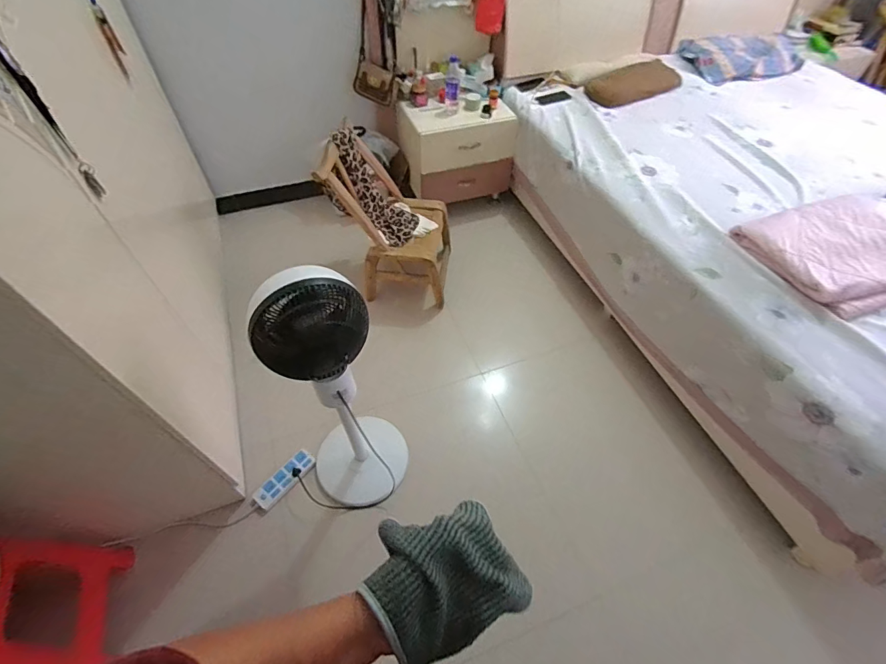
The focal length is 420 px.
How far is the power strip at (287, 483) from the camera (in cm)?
135.5
